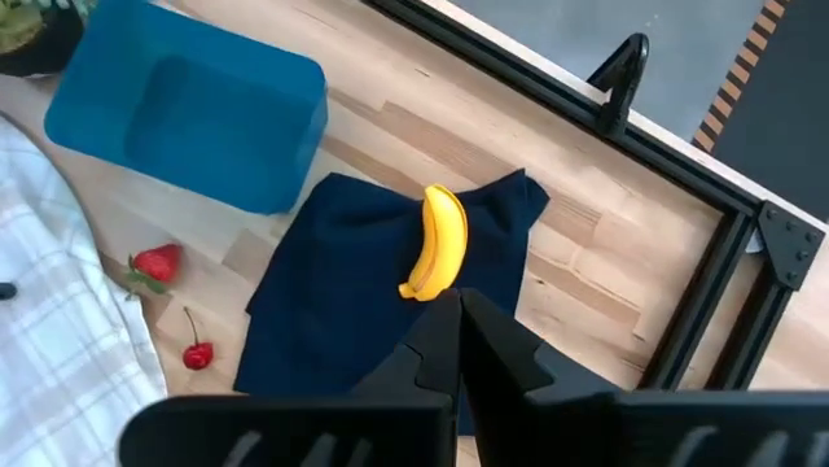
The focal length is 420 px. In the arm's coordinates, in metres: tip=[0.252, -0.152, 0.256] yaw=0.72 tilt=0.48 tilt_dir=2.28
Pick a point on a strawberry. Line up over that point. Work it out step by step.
Strawberry: at (154, 263)
Spot straight below the gripper: (433, 291)
Error right in the image ≈ -0.228 m
Error up in the image ≈ 0.023 m
Image right, in the arm's axes = (cos(yaw), sin(yaw)) = (cos(0.72), sin(0.72)) = (0.752, 0.659)
Image up, in the arm's axes = (-sin(yaw), cos(yaw)) = (-0.659, 0.752)
Move = error right × image right + error up × image up = -0.228 × (0.752, 0.659) + 0.023 × (-0.659, 0.752) = (-0.187, -0.133) m
Target = tip + move = (0.252, -0.152) + (-0.187, -0.133) = (0.065, -0.285) m
Distance to move = √((-0.187)² + (-0.133)²) = 0.229 m
Lined up before the move (within 0.02 m)? 0.229 ≥ 0.02, so no
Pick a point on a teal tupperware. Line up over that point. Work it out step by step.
Teal tupperware: at (188, 117)
Spot straight below the gripper: (433, 291)
Error right in the image ≈ -0.223 m
Error up in the image ≈ 0.157 m
Image right, in the arm's axes = (cos(yaw), sin(yaw)) = (cos(0.72), sin(0.72)) = (0.752, 0.659)
Image up, in the arm's axes = (-sin(yaw), cos(yaw)) = (-0.659, 0.752)
Move = error right × image right + error up × image up = -0.223 × (0.752, 0.659) + 0.157 × (-0.659, 0.752) = (-0.271, -0.029) m
Target = tip + move = (0.252, -0.152) + (-0.271, -0.029) = (-0.019, -0.181) m
Distance to move = √((-0.271)² + (-0.029)²) = 0.273 m
Lined up before the move (within 0.02 m)? 0.273 ≥ 0.02, so no
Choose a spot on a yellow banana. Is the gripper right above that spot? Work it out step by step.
Yellow banana: at (438, 244)
Spot straight below the gripper: (433, 291)
Error right in the image ≈ 0.002 m
Error up in the image ≈ 0.038 m
Image right, in the arm's axes = (cos(yaw), sin(yaw)) = (cos(0.72), sin(0.72)) = (0.752, 0.659)
Image up, in the arm's axes = (-sin(yaw), cos(yaw)) = (-0.659, 0.752)
Move = error right × image right + error up × image up = 0.002 × (0.752, 0.659) + 0.038 × (-0.659, 0.752) = (-0.024, 0.030) m
Target = tip + move = (0.252, -0.152) + (-0.024, 0.030) = (0.228, -0.122) m
Distance to move = √((-0.024)² + 0.030²) = 0.038 m
Lined up (within 0.02 m)? 0.038 ≥ 0.02, so no
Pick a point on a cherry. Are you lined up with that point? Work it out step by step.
Cherry: at (196, 353)
Spot straight below the gripper: (433, 291)
Error right in the image ≈ -0.199 m
Error up in the image ≈ -0.051 m
Image right, in the arm's axes = (cos(yaw), sin(yaw)) = (cos(0.72), sin(0.72)) = (0.752, 0.659)
Image up, in the arm's axes = (-sin(yaw), cos(yaw)) = (-0.659, 0.752)
Move = error right × image right + error up × image up = -0.199 × (0.752, 0.659) + (-0.051) × (-0.659, 0.752) = (-0.116, -0.169) m
Target = tip + move = (0.252, -0.152) + (-0.116, -0.169) = (0.136, -0.321) m
Distance to move = √((-0.116)² + (-0.169)²) = 0.205 m
Lined up (within 0.02 m)? 0.205 ≥ 0.02, so no
